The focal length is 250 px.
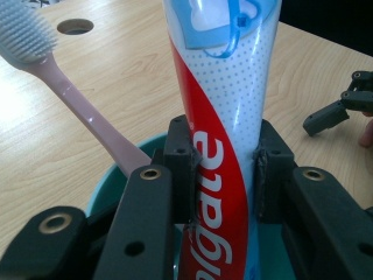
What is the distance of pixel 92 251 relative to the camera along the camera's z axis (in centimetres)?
6.4

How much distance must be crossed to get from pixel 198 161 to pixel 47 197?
0.158 metres

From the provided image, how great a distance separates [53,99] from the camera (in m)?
0.263

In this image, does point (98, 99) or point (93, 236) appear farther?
point (98, 99)

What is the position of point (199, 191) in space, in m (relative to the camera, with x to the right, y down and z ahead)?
(0.005, 0.018, 0.089)

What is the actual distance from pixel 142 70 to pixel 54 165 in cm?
15.0

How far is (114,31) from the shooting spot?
1.188 feet

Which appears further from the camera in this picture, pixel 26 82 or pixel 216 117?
pixel 26 82

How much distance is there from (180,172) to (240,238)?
0.110ft

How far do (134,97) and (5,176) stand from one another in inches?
5.27

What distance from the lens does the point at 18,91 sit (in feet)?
0.881

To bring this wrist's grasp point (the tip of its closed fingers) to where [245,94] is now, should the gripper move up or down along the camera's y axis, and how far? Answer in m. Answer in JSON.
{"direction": "up", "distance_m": 0.021}

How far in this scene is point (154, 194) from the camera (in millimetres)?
68

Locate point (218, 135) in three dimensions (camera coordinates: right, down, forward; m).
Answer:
(0.011, -0.001, 0.082)

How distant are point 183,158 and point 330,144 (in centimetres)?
22.3

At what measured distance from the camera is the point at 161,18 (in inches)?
15.69

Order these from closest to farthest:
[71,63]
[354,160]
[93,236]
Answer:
[93,236] → [354,160] → [71,63]

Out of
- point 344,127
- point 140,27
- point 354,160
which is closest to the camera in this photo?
point 354,160

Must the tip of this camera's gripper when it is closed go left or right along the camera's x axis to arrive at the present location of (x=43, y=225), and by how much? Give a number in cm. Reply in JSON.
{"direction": "left", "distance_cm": 5.0}

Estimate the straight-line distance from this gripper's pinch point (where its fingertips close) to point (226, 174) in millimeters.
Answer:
28

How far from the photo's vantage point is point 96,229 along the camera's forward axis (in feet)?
0.228

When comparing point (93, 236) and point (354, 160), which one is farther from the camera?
point (354, 160)

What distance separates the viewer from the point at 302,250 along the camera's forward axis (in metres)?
0.067

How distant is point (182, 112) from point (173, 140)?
179 mm

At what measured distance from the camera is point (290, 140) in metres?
0.249

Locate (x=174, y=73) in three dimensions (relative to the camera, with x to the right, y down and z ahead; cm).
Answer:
(-1.4, -8.1, 30.7)

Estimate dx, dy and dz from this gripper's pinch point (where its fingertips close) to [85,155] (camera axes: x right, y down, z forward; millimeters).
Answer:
(-103, 7, 109)
